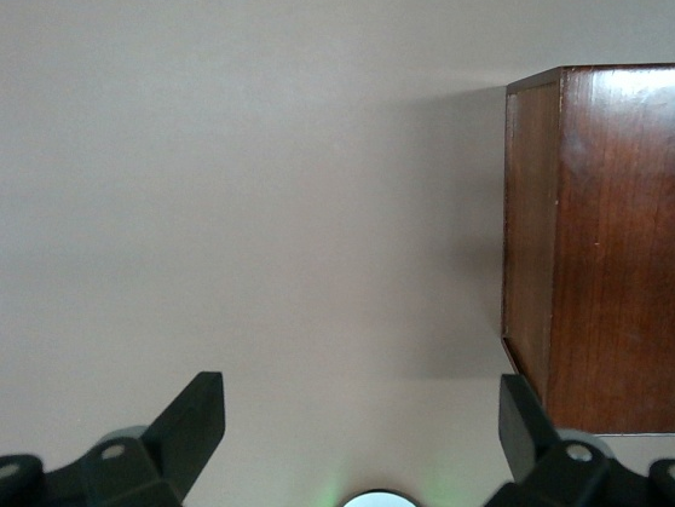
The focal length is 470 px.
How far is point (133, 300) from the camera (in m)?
0.66
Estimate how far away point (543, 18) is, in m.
0.57
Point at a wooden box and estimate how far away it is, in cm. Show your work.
Position in the image: (638, 276)
Edges: (638, 65), (638, 431)
Apparent size = 431 − 65 = 366 px
Real size ≈ 33.7 cm
Depth = focal length × real size / apparent size = 470 × 33.7 / 366 = 43.3 cm
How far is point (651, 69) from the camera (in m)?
0.38
